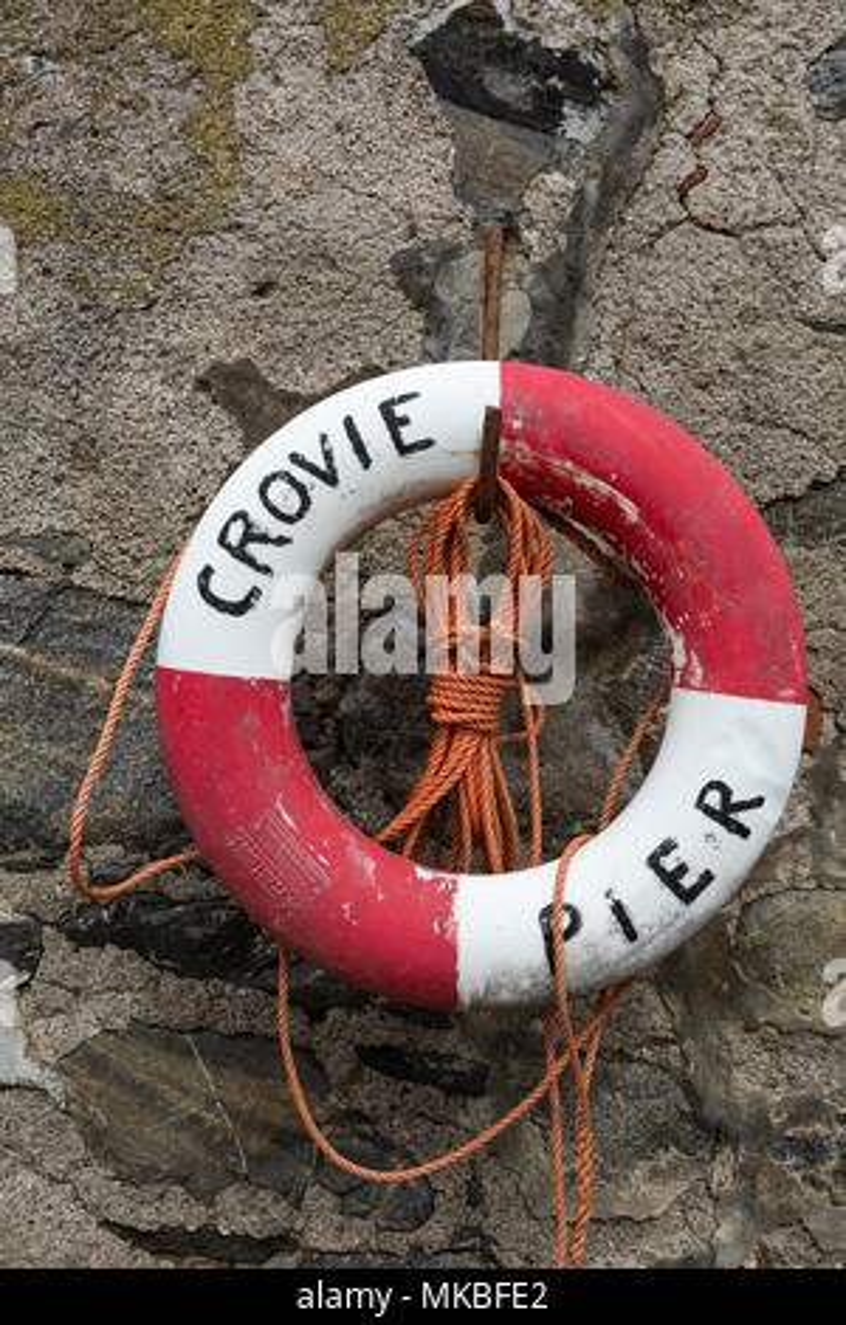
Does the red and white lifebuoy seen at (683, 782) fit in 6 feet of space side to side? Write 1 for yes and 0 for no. 1
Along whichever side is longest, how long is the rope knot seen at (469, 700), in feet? 0.3
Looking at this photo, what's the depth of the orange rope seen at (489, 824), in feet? 7.3
